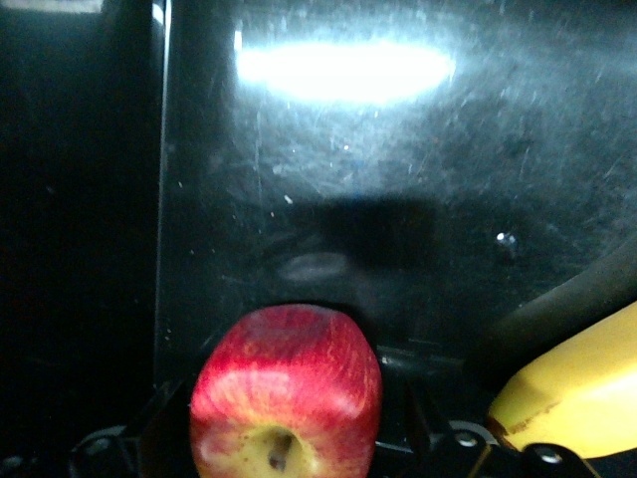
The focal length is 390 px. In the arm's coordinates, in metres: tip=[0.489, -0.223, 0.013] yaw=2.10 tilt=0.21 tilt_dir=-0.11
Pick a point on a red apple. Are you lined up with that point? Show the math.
Red apple: pixel (287, 393)
Spot straight below the gripper: (297, 389)
Offset right in the image ≈ 0.006 m, ignoring height (the point only appears left of the landing spot because of the viewpoint)
Offset up in the image ≈ 0.028 m
Image right, in the arm's axes = (cos(yaw), sin(yaw)) = (cos(2.10), sin(2.10)) = (-0.505, 0.863)
Image up, in the arm's axes = (-sin(yaw), cos(yaw)) = (-0.863, -0.505)
Move = offset right × image right + offset up × image up = 0.006 × (-0.505, 0.863) + 0.028 × (-0.863, -0.505) = (-0.027, -0.009) m
New position = tip + move = (0.489, -0.223) + (-0.027, -0.009) = (0.462, -0.232) m
Distance to move = √((-0.027)² + (-0.009)²) = 0.028 m
Lined up (within 0.02 m)? 0.028 ≥ 0.02, so no
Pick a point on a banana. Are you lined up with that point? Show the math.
Banana: pixel (577, 389)
Spot straight below the gripper: (297, 389)
Offset right in the image ≈ 0.106 m
Offset up in the image ≈ 0.013 m
Image right, in the arm's axes = (cos(yaw), sin(yaw)) = (cos(2.10), sin(2.10)) = (-0.505, 0.863)
Image up, in the arm's axes = (-sin(yaw), cos(yaw)) = (-0.863, -0.505)
Move = offset right × image right + offset up × image up = 0.106 × (-0.505, 0.863) + 0.013 × (-0.863, -0.505) = (-0.065, 0.085) m
New position = tip + move = (0.489, -0.223) + (-0.065, 0.085) = (0.424, -0.138) m
Distance to move = √((-0.065)² + 0.085²) = 0.107 m
Lined up (within 0.02 m)? 0.107 ≥ 0.02, so no
